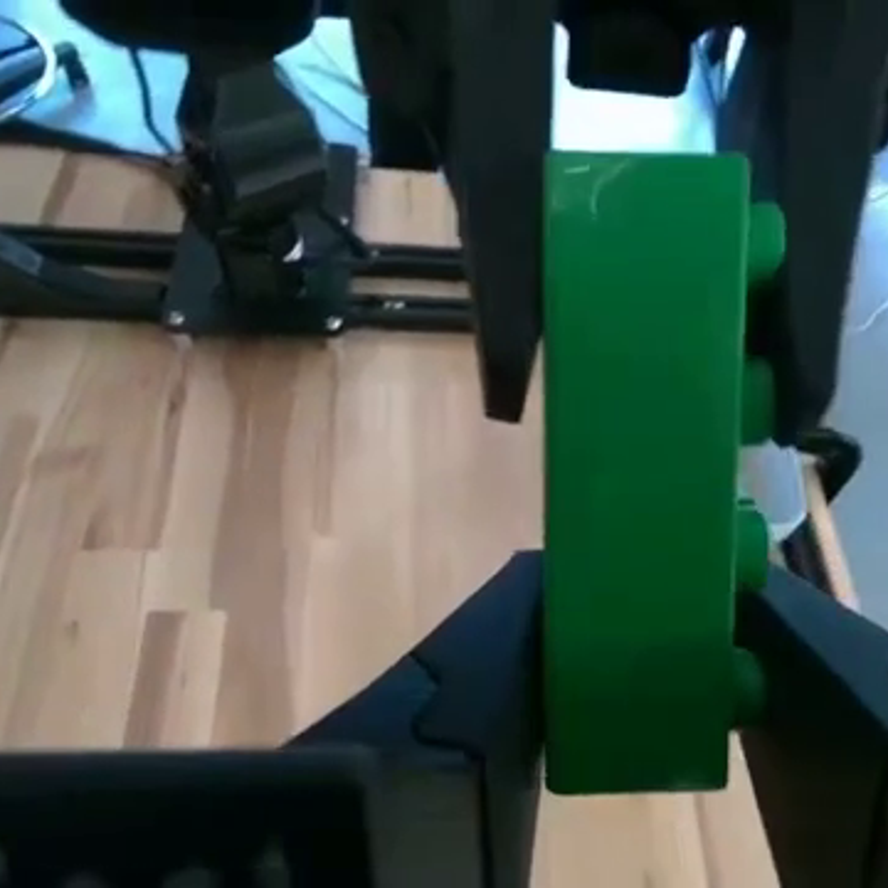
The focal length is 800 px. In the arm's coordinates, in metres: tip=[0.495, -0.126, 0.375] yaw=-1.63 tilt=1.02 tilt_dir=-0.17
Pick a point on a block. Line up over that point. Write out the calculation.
Block: pixel (640, 469)
Where the gripper would land: (643, 581)
Gap right in the picture ≈ -0.008 m
Gap up in the picture ≈ 0.000 m
Picture right, in the arm's axes = (cos(yaw), sin(yaw)) = (cos(-1.63), sin(-1.63)) = (-0.059, -0.998)
Picture up, in the arm's axes = (-sin(yaw), cos(yaw)) = (0.998, -0.059)
Move = gap right × picture right + gap up × picture up = -0.008 × (-0.059, -0.998) + 0.000 × (0.998, -0.059) = (0.000, 0.008) m
New position = tip + move = (0.495, -0.126) + (0.000, 0.008) = (0.495, -0.118) m
Length of the move = √(0.000² + 0.008²) = 0.008 m
Lined up before the move (within 0.02 m)? 0.008 < 0.02, so yes
